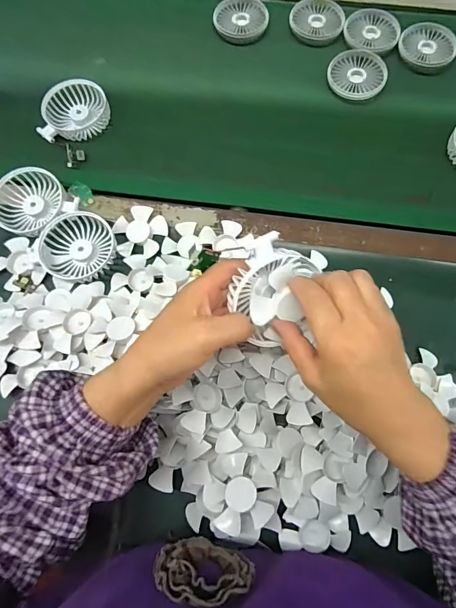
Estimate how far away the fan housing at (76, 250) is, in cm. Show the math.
Endpoints: (37, 246), (116, 246)
Real span ≈ 9.9 cm
Span in the image = 116 − 37 = 79 px
Focal length ≈ 380 px
Depth = focal length × real span / span in the image = 380 × 9.9 / 79 = 47.6 cm
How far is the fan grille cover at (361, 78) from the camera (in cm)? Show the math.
Endpoints: (326, 75), (388, 75)
Real span ≈ 9.5 cm
Span in the image = 388 − 326 = 62 px
Depth = focal length × real span / span in the image = 380 × 9.5 / 62 = 58.2 cm
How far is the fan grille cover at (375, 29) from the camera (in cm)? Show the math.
Endpoints: (343, 32), (401, 32)
Real span ≈ 9.4 cm
Span in the image = 401 − 343 = 58 px
Depth = focal length × real span / span in the image = 380 × 9.4 / 58 = 61.6 cm
